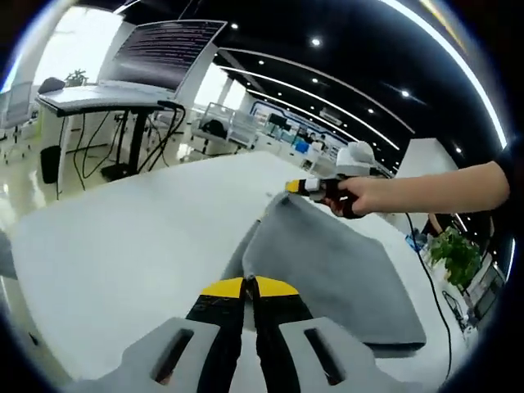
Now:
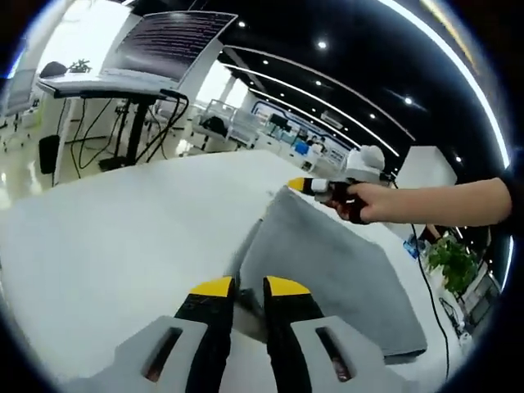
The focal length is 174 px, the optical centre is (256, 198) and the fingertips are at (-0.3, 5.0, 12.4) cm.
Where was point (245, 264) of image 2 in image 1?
[244, 264]
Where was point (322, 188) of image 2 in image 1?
[315, 187]
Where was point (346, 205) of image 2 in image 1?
[340, 202]
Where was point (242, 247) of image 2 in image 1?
[240, 248]
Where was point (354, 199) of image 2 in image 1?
[347, 195]
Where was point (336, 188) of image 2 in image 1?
[328, 185]
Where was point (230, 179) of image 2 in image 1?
[229, 183]
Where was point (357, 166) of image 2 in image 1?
[346, 162]
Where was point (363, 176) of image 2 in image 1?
[355, 171]
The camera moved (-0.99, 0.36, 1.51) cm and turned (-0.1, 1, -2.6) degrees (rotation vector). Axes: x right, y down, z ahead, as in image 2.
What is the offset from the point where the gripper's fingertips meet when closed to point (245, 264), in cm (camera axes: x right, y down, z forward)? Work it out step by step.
Same point in image 1: (244, 264)
Lens distortion: small
With the camera's turn undone = (244, 264) rotated by (0.1, -1, 2.6) degrees = (238, 263)
Shift in x = 238 - 245 = -7 px, too small to triangulate
Depth ≈ 16.6 cm
Right of the camera ≈ -1.1 cm
Down from the camera ≈ 6.6 cm
From the fingertips = (right, down, depth) - fingertips = (-1.1, 6.6, 16.6) - (-0.3, 5.0, 12.4) = (-0.8, 1.6, 4.2) cm
Would closing now pinch that exact spot? no
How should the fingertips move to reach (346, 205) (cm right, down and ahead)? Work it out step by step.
Same point in image 1: (340, 202)
Lens distortion: small
With the camera's turn undone = (340, 202) rotated by (0.1, -1, 2.6) degrees = (336, 205)
Shift in x = 336 - 346 = -10 px
Pixels from centre = 336 - 256 = 80 px
Depth = (focal length × move right - pixels from centre × move ahead) / shift = (174 × (-0.99) - 80 × 1.51) / (-10) = (-172.26 - 120.8) / (-10) = -293.06 / (-10) = 29.3 cm
Right of the camera ≈ 16.9 cm
Down from the camera ≈ 1.2 cm
From the fingertips = (right, down, depth) - fingertips = (16.9, 1.2, 29.3) - (-0.3, 5.0, 12.4) = (17.2, -3.8, 16.9) cm
Would closing now pinch that exact spot? no
